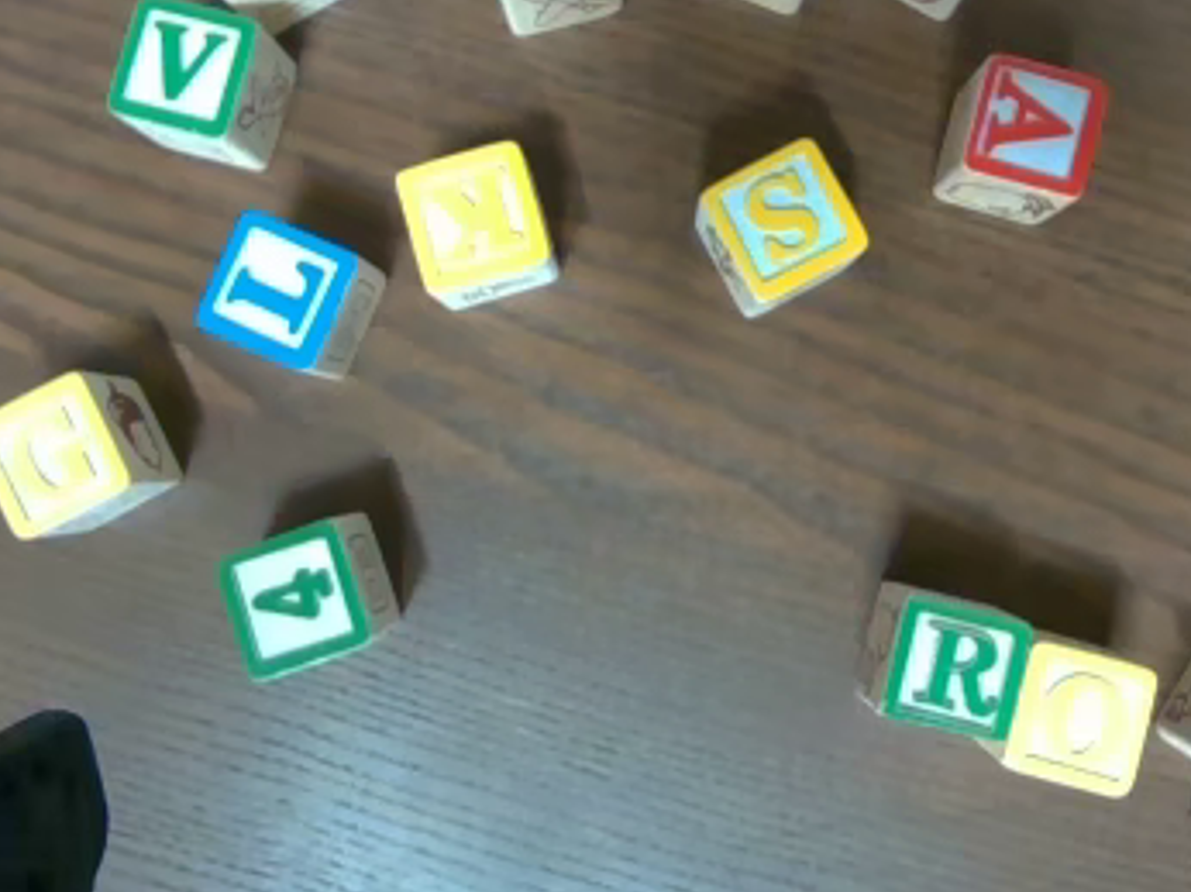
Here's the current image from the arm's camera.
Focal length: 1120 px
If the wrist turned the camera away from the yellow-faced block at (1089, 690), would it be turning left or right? left
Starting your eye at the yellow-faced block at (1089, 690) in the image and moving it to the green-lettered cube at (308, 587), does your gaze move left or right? left
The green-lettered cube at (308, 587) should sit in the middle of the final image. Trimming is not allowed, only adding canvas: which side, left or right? left
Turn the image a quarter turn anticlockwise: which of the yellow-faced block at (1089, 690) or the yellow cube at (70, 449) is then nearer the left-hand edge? the yellow cube
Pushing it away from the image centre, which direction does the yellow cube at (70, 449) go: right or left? left
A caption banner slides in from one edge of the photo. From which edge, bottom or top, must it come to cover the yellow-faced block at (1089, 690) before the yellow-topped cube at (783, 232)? bottom
